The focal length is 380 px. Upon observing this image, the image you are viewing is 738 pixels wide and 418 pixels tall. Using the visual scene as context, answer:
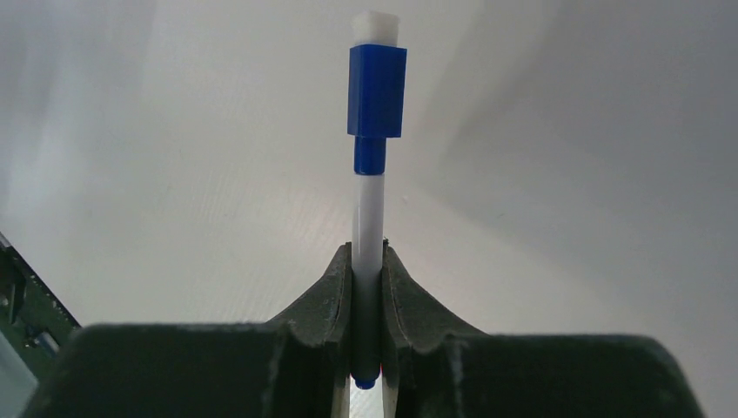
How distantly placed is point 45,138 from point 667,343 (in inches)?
17.91

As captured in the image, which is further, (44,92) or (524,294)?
(44,92)

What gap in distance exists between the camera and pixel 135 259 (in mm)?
295

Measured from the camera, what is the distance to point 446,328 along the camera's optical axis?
0.07m

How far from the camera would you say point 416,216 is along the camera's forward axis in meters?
0.18

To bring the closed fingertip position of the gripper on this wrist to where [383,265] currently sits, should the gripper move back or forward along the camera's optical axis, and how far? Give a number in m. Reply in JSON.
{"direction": "back", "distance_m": 0.034}

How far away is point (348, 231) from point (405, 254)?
0.111 ft

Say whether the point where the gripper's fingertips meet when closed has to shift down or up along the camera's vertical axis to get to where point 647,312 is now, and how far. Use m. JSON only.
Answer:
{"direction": "down", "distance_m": 0.023}

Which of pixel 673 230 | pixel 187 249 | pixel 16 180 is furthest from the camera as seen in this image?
pixel 16 180

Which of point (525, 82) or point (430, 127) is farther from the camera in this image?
point (430, 127)

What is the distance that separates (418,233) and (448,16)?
0.320 ft

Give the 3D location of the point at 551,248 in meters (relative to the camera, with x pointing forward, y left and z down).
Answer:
(0.157, -0.075, 0.016)

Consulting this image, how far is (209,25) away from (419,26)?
0.431 feet

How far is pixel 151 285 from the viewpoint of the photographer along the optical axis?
11.46 inches

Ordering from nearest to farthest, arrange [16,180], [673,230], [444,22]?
[673,230] → [444,22] → [16,180]

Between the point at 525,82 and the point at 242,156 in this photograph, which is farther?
the point at 242,156

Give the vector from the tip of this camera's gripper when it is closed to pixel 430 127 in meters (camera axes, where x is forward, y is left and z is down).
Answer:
(0.021, -0.028, -0.054)

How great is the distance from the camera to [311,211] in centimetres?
20.8

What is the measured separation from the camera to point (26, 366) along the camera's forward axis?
1.367ft

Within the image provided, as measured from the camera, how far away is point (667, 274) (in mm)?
140

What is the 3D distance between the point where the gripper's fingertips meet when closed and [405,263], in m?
0.04

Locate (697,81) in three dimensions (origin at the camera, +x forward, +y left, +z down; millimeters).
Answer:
(127, -111, -44)

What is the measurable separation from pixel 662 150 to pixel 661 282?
5.0cm

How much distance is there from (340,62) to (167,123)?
13.9cm

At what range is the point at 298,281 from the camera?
223 millimetres

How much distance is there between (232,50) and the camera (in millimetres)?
214

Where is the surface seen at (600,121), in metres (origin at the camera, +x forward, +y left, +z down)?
(0.141, -0.087, -0.033)
